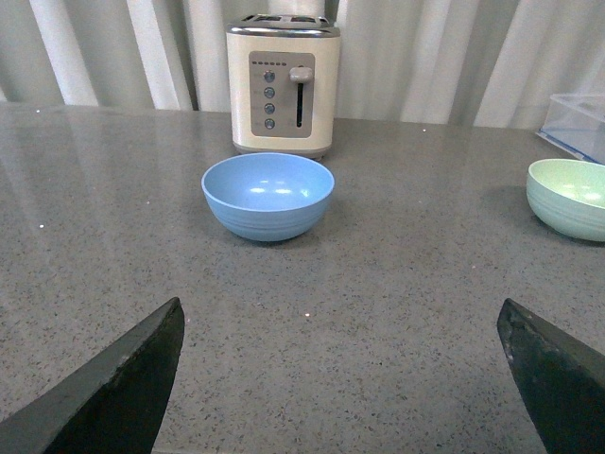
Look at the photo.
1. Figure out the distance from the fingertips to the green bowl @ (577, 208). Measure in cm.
About 38.9 centimeters.
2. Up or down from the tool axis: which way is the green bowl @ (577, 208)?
Down.
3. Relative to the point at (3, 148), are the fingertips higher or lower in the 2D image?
Lower.
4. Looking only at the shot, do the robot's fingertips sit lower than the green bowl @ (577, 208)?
Yes.
